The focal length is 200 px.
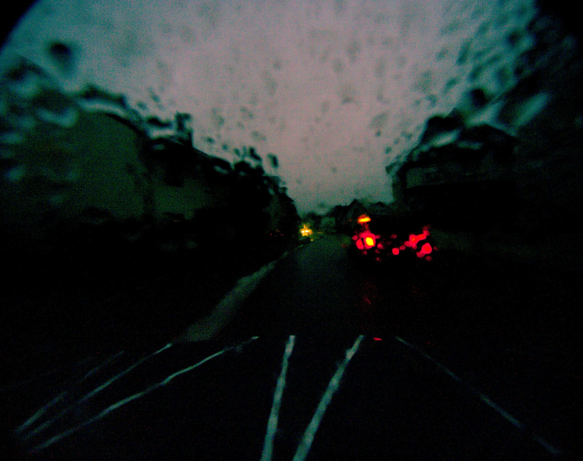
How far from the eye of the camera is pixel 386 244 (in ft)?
21.3

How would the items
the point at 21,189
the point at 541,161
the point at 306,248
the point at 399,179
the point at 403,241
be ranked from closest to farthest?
the point at 403,241 → the point at 541,161 → the point at 21,189 → the point at 306,248 → the point at 399,179

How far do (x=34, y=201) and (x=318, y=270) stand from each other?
14.3 metres

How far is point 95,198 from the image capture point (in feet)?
31.2

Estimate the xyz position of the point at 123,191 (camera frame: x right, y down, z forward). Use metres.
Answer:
(-7.65, -1.86, 9.25)

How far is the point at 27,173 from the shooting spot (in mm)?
10106

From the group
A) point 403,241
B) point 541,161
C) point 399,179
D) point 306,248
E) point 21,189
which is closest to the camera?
point 403,241

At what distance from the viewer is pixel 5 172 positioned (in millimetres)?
10341

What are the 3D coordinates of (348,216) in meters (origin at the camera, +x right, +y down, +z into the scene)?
(15.52, -4.60, 57.28)

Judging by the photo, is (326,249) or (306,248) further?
(306,248)

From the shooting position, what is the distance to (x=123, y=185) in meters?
9.23

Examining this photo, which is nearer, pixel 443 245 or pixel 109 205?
pixel 109 205

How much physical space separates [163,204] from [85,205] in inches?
133

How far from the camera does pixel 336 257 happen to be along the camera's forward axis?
12349 mm

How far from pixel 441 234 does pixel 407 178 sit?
15.8 meters

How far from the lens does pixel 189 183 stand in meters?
12.3

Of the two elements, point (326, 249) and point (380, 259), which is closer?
point (380, 259)

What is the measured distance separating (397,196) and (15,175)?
30856mm

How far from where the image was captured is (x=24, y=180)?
33.3 feet

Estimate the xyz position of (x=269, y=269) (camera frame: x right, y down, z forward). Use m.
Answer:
(-1.01, 1.57, 8.85)

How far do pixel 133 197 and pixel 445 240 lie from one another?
1565cm

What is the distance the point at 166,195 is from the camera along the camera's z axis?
10531 millimetres

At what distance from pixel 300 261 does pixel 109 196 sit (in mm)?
9650
